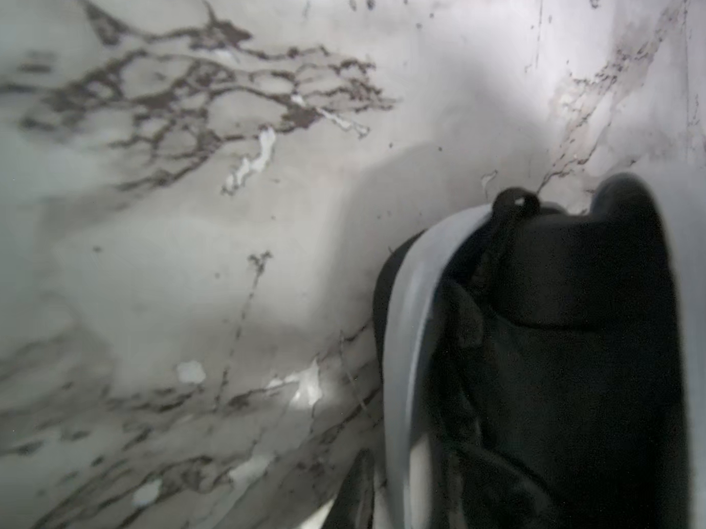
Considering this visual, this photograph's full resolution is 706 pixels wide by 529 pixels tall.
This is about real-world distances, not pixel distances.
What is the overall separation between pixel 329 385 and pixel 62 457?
51mm

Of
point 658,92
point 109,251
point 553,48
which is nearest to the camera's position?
point 109,251

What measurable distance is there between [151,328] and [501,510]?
0.276 feet

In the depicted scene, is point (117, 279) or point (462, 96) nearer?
point (117, 279)

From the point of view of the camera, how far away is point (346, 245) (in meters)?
0.089

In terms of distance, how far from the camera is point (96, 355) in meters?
0.069

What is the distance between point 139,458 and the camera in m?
0.074

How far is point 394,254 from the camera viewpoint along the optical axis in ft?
0.309

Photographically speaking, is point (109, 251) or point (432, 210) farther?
point (432, 210)

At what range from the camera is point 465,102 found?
10.2 centimetres

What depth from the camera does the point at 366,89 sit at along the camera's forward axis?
0.286 ft

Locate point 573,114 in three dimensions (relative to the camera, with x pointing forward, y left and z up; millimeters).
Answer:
(130, -91, 58)

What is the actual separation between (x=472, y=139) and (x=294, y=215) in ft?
0.204

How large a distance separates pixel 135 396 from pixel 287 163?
0.174 feet

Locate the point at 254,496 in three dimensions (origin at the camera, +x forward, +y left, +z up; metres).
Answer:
(0.085, 0.023, -0.052)

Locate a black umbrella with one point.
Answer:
(566, 384)

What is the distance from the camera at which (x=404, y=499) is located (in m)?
0.085

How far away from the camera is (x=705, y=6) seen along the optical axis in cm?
18.3
